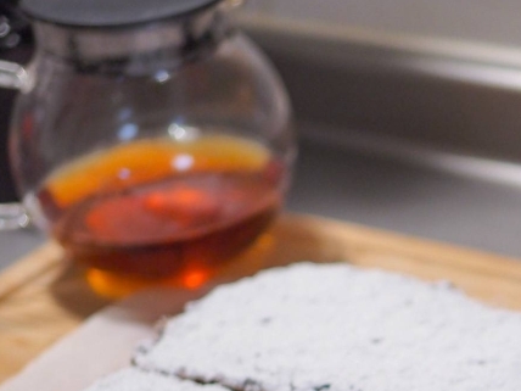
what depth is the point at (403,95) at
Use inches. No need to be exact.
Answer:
34in
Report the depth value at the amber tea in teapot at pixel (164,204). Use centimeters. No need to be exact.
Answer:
74cm
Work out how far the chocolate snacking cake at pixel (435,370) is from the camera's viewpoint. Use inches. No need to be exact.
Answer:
27in
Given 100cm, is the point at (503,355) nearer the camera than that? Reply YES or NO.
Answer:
YES
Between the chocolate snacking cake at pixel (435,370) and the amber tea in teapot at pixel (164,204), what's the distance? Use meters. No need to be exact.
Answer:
0.14m
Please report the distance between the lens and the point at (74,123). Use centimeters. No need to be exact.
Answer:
74cm
